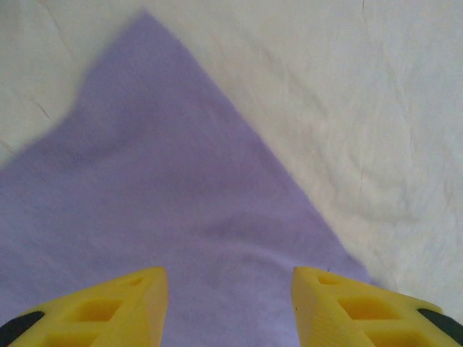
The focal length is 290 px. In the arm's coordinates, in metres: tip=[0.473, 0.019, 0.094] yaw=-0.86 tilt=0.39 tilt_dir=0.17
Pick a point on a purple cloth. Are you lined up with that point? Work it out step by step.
Purple cloth: at (153, 175)
Where the gripper would land: (202, 221)
Error right in the image ~ -0.026 m
Error up in the image ~ 0.028 m
Image right, in the arm's axes = (cos(yaw), sin(yaw)) = (cos(-0.86), sin(-0.86)) = (0.652, -0.758)
Image up, in the arm's axes = (-sin(yaw), cos(yaw)) = (0.758, 0.652)
Move = error right * image right + error up * image up = -0.026 * (0.652, -0.758) + 0.028 * (0.758, 0.652) = (0.004, 0.038) m
Target = tip + move = (0.473, 0.019) + (0.004, 0.038) = (0.477, 0.057) m
Length of the move = sqrt(0.004**2 + 0.038**2) = 0.038 m
Lined up (within 0.02 m)? 0.038 >= 0.02, so no
